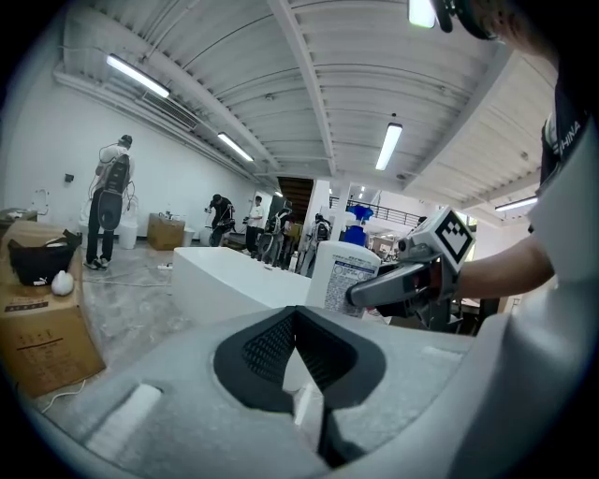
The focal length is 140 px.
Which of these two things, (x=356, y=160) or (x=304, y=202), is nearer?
(x=356, y=160)

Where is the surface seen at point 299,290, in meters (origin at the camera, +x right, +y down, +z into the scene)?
(0.011, 0.439, 1.105)

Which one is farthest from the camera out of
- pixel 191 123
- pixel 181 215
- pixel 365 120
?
pixel 181 215

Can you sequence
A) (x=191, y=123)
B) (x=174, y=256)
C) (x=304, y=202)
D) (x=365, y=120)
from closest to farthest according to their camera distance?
(x=174, y=256) → (x=365, y=120) → (x=191, y=123) → (x=304, y=202)

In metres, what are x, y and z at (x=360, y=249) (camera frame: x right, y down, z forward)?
(0.073, 0.015, 0.154)

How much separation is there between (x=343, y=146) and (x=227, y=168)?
3752mm

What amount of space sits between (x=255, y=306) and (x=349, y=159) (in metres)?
3.547

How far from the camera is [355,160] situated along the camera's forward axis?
299.3 centimetres

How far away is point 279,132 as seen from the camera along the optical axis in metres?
2.603

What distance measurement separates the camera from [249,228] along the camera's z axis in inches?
166.76

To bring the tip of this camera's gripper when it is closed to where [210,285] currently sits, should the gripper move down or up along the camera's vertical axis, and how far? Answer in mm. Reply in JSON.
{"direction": "down", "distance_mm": 305}

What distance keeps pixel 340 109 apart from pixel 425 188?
3053mm

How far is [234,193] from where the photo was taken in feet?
15.878

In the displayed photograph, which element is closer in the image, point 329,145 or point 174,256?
point 174,256

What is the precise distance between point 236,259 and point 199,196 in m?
3.353

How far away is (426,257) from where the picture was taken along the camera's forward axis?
0.125 metres

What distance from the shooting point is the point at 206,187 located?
12.135 feet

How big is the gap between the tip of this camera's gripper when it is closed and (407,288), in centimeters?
10.7

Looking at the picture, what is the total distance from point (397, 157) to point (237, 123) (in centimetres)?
333.2

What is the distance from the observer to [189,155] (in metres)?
2.892

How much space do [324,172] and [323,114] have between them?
2.165m

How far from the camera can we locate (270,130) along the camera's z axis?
257.2 centimetres

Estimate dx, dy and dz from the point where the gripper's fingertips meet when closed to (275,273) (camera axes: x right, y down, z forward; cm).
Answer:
(-22.9, 31.8, 126.8)

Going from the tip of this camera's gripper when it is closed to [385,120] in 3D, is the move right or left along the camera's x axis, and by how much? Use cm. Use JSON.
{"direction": "right", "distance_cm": 132.2}

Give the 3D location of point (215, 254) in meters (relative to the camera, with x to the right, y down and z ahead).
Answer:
(-0.878, 0.196, 1.385)

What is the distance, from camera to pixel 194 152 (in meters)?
2.979
